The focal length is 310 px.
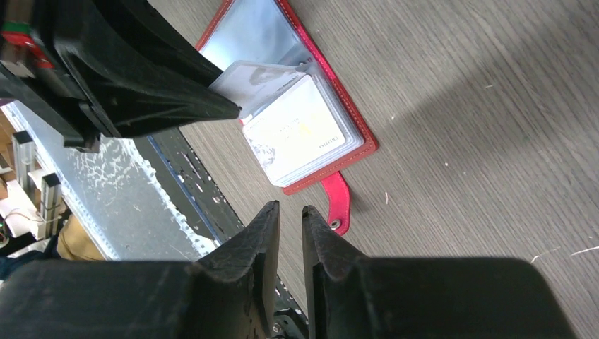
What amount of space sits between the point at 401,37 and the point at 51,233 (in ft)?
3.697

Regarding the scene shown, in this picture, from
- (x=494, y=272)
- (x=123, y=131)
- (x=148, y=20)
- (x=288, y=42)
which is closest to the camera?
(x=494, y=272)

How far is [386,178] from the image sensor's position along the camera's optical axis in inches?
8.70

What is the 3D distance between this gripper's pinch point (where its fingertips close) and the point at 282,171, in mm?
111

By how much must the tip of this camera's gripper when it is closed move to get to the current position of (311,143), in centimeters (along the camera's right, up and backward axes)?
(1.5, 4.0, -7.9)

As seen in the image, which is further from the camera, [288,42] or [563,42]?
[288,42]

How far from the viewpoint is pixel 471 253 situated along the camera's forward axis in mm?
207

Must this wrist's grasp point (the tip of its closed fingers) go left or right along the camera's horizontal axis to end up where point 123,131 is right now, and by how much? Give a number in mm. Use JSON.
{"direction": "left", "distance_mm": 102}

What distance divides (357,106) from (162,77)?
0.409 feet

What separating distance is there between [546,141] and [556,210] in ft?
0.135

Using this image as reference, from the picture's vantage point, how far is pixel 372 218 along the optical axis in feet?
0.795

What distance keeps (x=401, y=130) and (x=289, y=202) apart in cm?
13.0

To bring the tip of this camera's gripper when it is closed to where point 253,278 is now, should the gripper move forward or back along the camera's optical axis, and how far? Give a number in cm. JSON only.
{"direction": "back", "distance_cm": 8.0}

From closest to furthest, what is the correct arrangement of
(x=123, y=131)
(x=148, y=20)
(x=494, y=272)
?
(x=494, y=272) → (x=148, y=20) → (x=123, y=131)

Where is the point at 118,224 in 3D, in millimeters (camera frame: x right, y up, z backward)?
(-340, -99, -581)

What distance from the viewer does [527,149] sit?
16.5 centimetres

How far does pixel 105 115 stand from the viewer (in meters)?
0.161

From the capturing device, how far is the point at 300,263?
1.041 feet

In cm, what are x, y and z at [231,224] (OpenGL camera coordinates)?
(-7.7, -6.1, -36.4)

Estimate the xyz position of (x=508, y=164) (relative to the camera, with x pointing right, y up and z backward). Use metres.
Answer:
(0.122, 0.005, -0.173)

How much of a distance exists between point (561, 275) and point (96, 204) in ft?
2.313

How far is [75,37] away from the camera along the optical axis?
11.1cm

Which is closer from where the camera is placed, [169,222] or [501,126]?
[501,126]

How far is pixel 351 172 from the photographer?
23.7 cm

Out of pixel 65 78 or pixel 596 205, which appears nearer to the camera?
pixel 65 78

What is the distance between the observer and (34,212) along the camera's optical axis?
2.761ft

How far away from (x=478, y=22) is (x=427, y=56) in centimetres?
2.9
